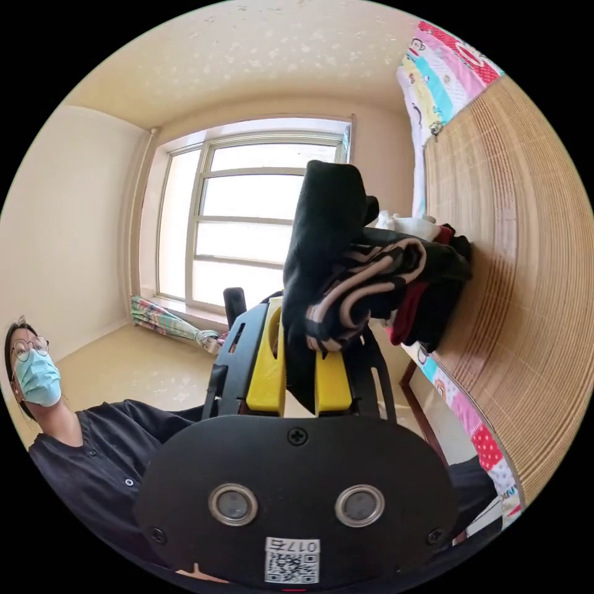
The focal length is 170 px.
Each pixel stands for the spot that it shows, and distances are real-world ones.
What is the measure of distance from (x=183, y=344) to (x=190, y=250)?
3.187 feet

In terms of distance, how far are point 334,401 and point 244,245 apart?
162.7 centimetres

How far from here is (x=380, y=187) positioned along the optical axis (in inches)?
38.62

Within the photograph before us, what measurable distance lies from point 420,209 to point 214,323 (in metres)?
1.694

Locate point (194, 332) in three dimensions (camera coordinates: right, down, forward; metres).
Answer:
(-0.905, 0.262, 1.385)

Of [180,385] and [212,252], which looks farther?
[212,252]

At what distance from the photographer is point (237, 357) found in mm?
76

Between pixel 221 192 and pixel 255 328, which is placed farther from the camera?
pixel 221 192

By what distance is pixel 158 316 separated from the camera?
4.633 ft

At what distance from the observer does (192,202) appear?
1409mm

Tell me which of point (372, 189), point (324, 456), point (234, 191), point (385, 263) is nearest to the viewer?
point (324, 456)

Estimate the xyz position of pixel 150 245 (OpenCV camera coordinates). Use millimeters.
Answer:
(-1714, -675, 1542)

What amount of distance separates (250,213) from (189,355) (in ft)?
4.714

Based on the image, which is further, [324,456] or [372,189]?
[372,189]

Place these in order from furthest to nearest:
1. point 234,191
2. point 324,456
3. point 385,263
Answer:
point 234,191
point 385,263
point 324,456

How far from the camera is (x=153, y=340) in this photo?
146.3cm

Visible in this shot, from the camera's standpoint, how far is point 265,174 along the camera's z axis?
1.303 metres

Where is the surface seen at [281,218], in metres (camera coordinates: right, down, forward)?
(-0.119, -0.738, 1.403)

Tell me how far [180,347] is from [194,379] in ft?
1.549

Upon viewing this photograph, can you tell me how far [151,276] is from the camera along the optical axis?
5.510 feet

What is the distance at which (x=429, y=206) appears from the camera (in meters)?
0.528

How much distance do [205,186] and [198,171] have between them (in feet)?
0.722

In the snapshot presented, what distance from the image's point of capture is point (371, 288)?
0.068m
